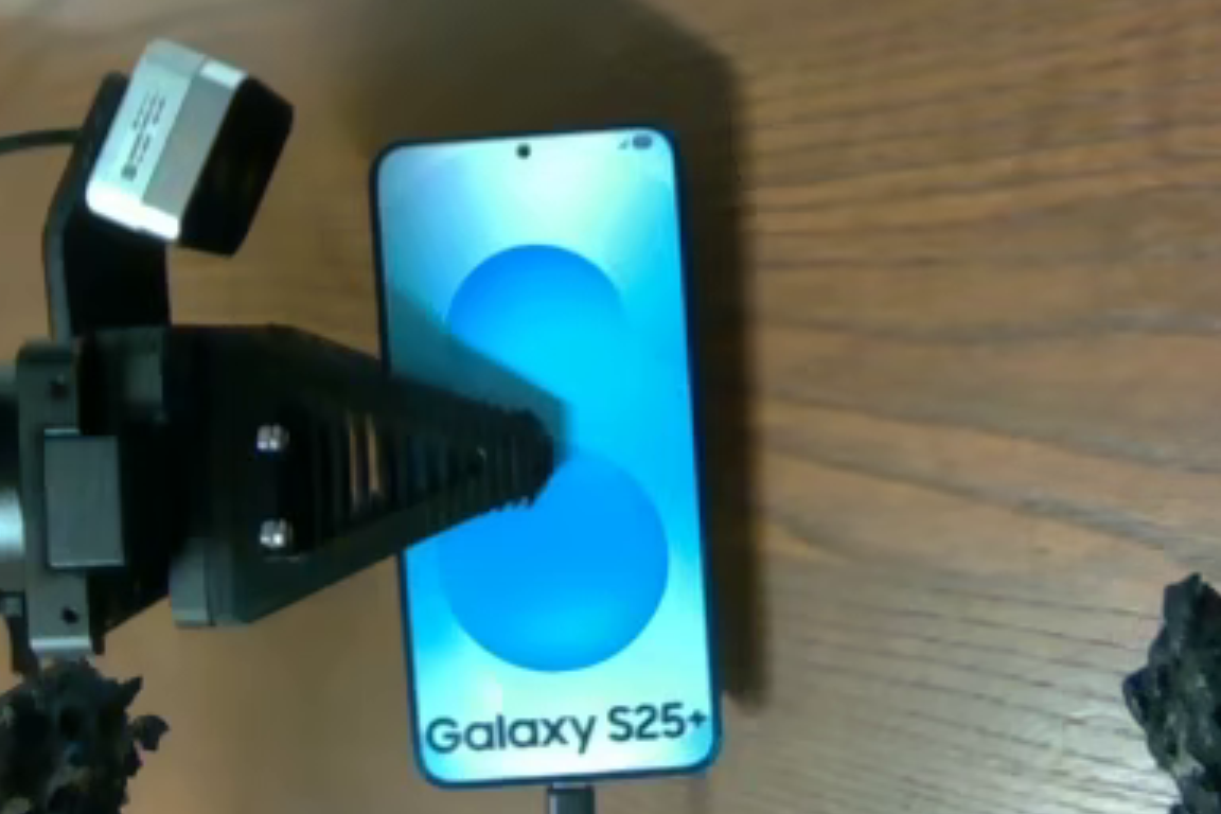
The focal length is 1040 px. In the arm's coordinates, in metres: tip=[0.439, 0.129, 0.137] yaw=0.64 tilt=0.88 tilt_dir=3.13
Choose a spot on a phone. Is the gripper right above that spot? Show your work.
Phone: pixel (523, 220)
Spot straight below the gripper: (1121, 555)
Gap right in the picture ≈ -0.116 m
Gap up in the picture ≈ 0.072 m
Picture right, in the arm's axes = (cos(yaw), sin(yaw)) = (cos(0.64), sin(0.64)) = (0.802, 0.597)
Picture up, in the arm's axes = (-sin(yaw), cos(yaw)) = (-0.597, 0.802)
Move = gap right × picture right + gap up × picture up = -0.116 × (0.802, 0.597) + 0.072 × (-0.597, 0.802) = (-0.136, -0.012) m
New position = tip + move = (0.439, 0.129) + (-0.136, -0.012) = (0.303, 0.117) m
Length of the move = √((-0.136)² + (-0.012)²) = 0.137 m
Lined up (within 0.02 m)? 0.137 ≥ 0.02, so no
